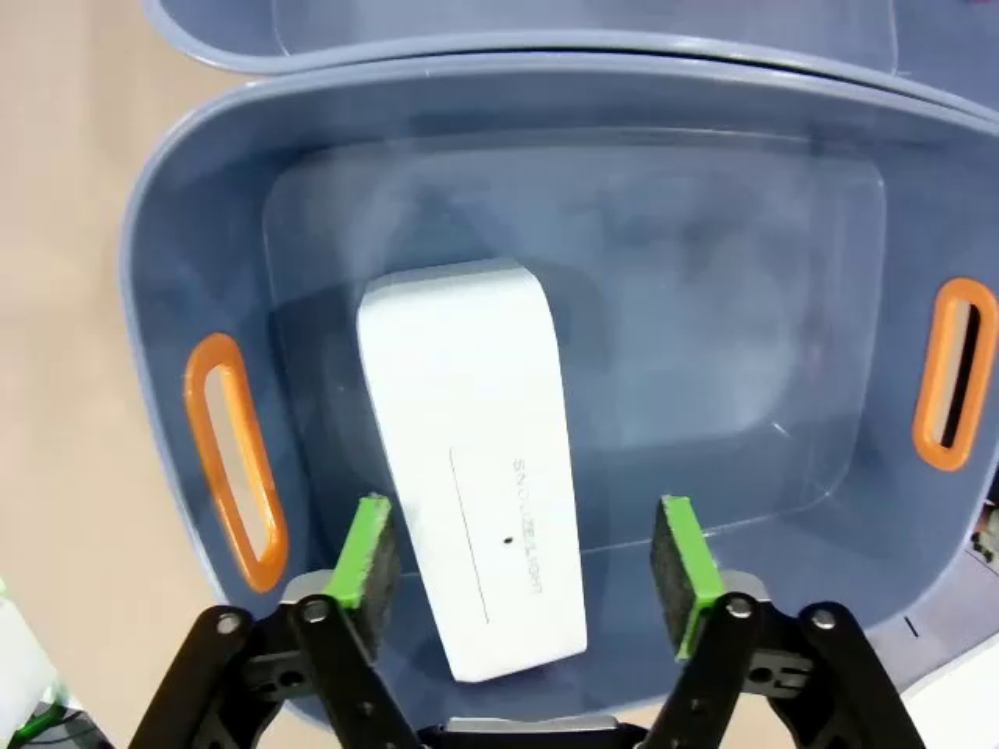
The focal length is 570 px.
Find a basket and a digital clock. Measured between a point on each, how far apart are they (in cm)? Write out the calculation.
Basket: pixel (188, 234), depth ≈ 12.8 cm
Digital clock: pixel (469, 467), depth ≈ 14.2 cm
Gap in the image plane ≈ 9.4 cm
Depth gap = 14.2 - 12.8 = 1.4 cm
Distance = sqrt(gap in the image plane^2 + depth gap^2) = sqrt(9.4^2 + 1.4^2) = 9.5 cm
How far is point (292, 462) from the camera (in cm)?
20.4
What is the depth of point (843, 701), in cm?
7.1
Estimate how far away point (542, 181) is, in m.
0.194
